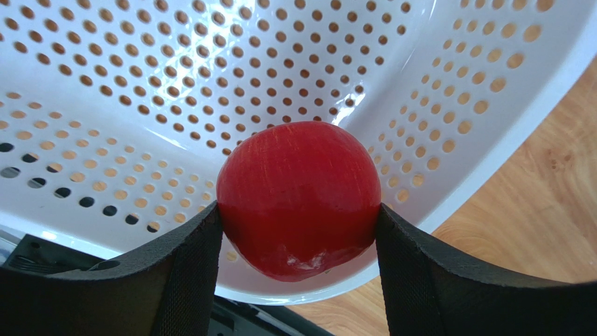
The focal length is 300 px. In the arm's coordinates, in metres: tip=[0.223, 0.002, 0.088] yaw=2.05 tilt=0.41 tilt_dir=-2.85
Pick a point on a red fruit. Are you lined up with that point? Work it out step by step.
Red fruit: pixel (299, 199)
Where the gripper would land: (301, 209)
Error right in the picture ≈ -0.002 m
Error up in the picture ≈ 0.022 m
Picture right, in the arm's axes = (cos(yaw), sin(yaw)) = (cos(2.05), sin(2.05)) = (-0.461, 0.887)
Picture up, in the arm's axes = (-sin(yaw), cos(yaw)) = (-0.887, -0.461)
Move = error right × picture right + error up × picture up = -0.002 × (-0.461, 0.887) + 0.022 × (-0.887, -0.461) = (-0.019, -0.012) m
Target = tip + move = (0.223, 0.002) + (-0.019, -0.012) = (0.204, -0.010) m
Distance to move = √((-0.019)² + (-0.012)²) = 0.022 m
Lined up (within 0.02 m)? 0.022 ≥ 0.02, so no
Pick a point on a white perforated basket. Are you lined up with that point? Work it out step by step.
White perforated basket: pixel (210, 70)
Where the gripper would land: (301, 209)
Error right in the picture ≈ -0.052 m
Error up in the picture ≈ 0.054 m
Picture right, in the arm's axes = (cos(yaw), sin(yaw)) = (cos(2.05), sin(2.05)) = (-0.461, 0.887)
Picture up, in the arm's axes = (-sin(yaw), cos(yaw)) = (-0.887, -0.461)
Move = error right × picture right + error up × picture up = -0.052 × (-0.461, 0.887) + 0.054 × (-0.887, -0.461) = (-0.024, -0.071) m
Target = tip + move = (0.223, 0.002) + (-0.024, -0.071) = (0.199, -0.069) m
Distance to move = √((-0.024)² + (-0.071)²) = 0.075 m
Lined up (within 0.02 m)? 0.075 ≥ 0.02, so no
